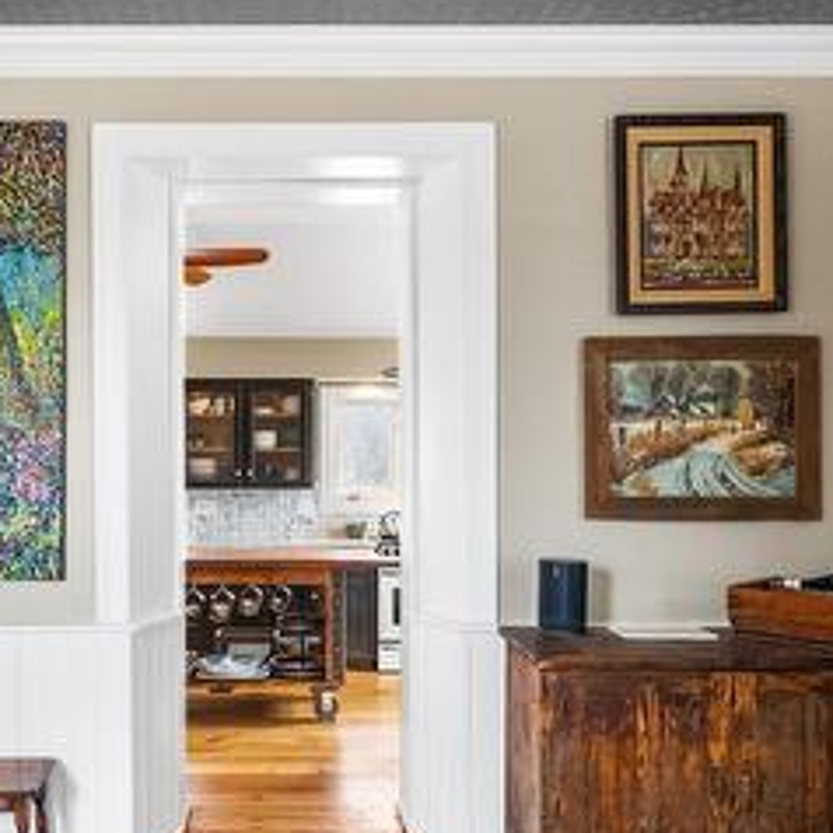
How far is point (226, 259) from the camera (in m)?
4.805
